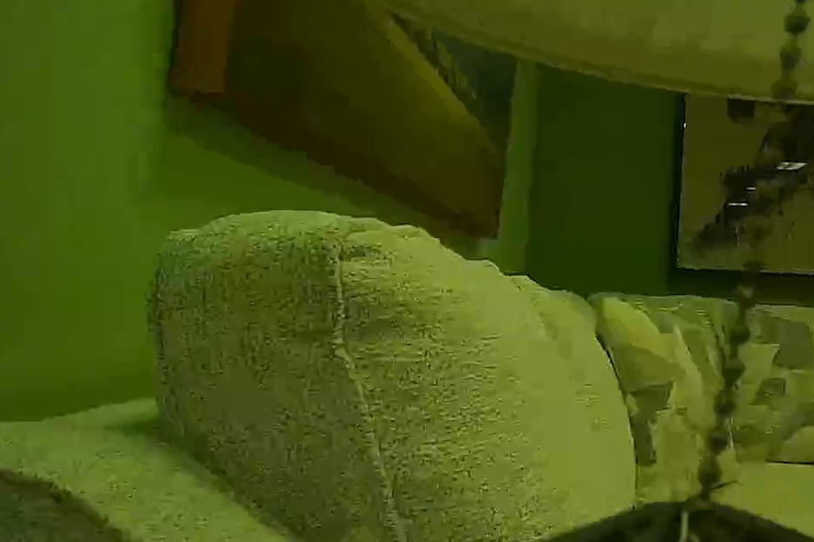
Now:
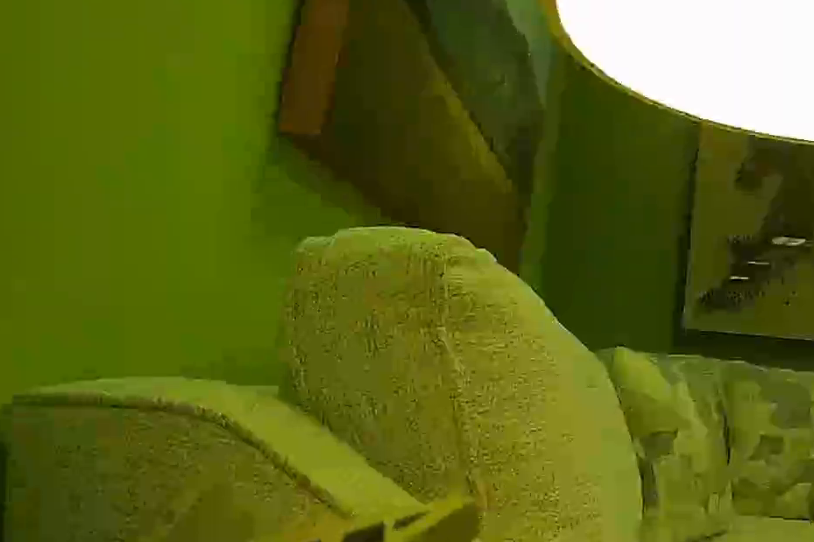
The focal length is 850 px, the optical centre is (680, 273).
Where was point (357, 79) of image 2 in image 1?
[266, 22]
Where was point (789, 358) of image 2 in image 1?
[792, 294]
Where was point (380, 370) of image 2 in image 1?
[264, 396]
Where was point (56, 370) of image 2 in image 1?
out of view
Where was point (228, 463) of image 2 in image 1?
out of view
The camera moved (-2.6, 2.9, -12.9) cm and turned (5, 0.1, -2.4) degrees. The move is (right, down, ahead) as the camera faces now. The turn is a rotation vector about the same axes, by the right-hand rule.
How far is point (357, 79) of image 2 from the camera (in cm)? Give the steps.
In image 1: (266, 22)
Lens distortion: too large to triangulate
Depth ≈ 90.9 cm
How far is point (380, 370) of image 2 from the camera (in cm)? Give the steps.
In image 1: (264, 396)
Lens distortion: too large to triangulate
Depth ≈ 56.6 cm
